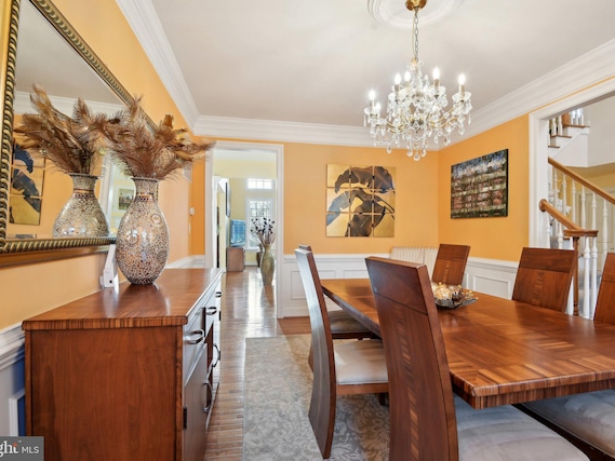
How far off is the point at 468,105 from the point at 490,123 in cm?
180

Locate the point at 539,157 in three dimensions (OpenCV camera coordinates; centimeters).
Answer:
(224, -71, 295)

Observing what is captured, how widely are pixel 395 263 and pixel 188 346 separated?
0.73 metres

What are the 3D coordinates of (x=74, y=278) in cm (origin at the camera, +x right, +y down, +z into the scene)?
(-90, 18, 122)

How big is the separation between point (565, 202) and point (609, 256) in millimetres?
2312

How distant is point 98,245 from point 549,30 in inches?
121

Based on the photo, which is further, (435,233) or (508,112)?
(435,233)

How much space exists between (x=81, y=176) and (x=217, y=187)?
7.13m

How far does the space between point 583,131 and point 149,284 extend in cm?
517

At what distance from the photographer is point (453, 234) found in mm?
4177

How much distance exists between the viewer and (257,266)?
10.1m

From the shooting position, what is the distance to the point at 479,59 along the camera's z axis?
2.51m

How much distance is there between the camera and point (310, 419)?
72.2 inches

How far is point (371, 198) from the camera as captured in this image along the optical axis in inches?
172

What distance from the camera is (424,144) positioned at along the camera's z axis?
7.71 feet

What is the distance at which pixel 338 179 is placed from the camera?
4288 mm

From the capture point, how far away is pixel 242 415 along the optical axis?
1.97m

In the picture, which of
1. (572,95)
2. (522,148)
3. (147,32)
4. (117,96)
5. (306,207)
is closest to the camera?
(117,96)

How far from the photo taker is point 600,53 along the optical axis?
234cm

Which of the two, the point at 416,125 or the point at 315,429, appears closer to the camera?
the point at 315,429

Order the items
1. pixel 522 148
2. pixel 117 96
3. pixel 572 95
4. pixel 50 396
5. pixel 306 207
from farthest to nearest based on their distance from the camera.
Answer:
pixel 306 207
pixel 522 148
pixel 572 95
pixel 117 96
pixel 50 396

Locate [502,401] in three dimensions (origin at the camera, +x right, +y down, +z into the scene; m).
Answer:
(0.55, 0.48, 0.87)

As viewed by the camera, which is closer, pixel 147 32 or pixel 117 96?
pixel 117 96
